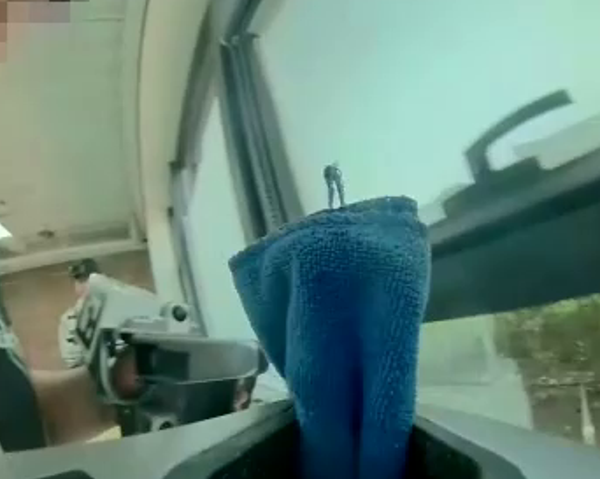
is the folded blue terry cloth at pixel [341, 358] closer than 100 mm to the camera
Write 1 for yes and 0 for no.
1

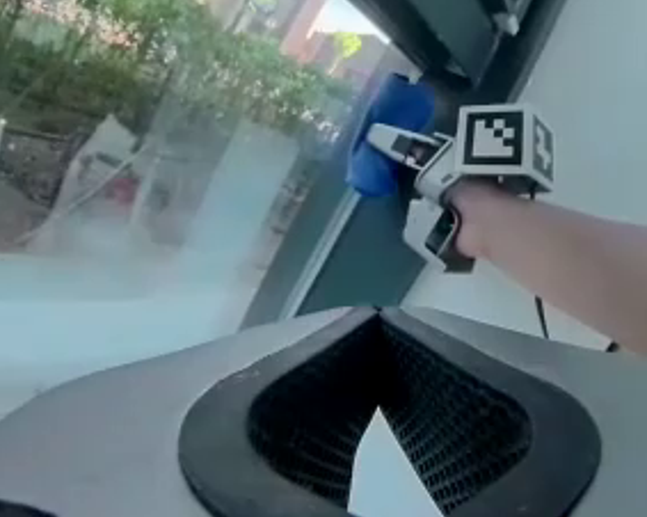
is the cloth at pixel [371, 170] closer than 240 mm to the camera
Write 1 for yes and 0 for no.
0

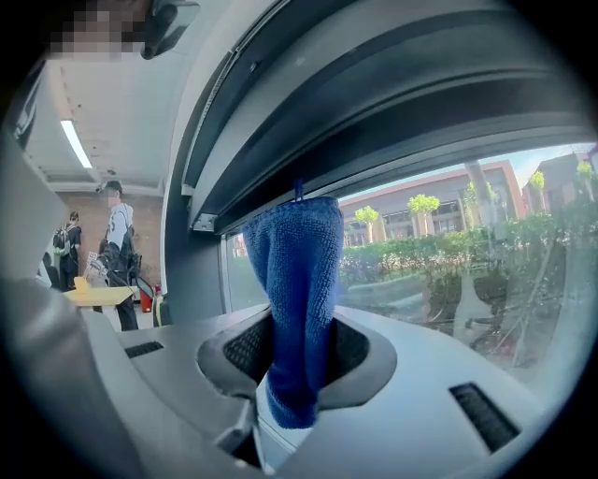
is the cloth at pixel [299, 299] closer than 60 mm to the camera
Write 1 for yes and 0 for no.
0

